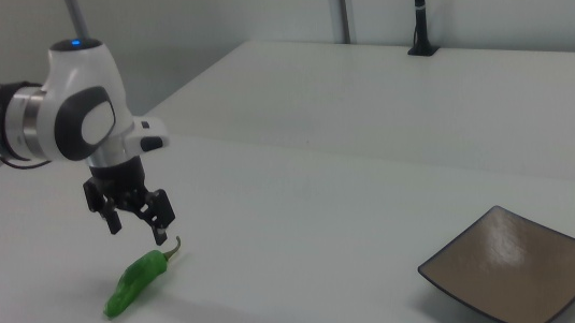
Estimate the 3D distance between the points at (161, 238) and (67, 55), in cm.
33.6
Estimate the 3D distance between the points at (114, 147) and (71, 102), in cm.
12.9
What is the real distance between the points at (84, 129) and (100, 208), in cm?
27.3
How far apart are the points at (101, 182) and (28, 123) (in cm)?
18.3
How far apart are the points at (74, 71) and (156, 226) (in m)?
0.290
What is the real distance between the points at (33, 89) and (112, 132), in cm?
12.3
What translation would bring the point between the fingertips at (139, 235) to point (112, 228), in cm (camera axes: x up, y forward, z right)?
1.3, 0.0, -4.5
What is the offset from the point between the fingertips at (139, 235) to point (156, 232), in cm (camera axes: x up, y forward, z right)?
0.8, -3.9, 4.0
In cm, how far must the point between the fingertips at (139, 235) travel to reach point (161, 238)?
5.6
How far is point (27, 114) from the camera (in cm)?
83.0
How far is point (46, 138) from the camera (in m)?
0.830
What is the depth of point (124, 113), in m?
0.955
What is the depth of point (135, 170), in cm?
100.4
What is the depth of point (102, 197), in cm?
109.0
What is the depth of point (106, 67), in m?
0.903
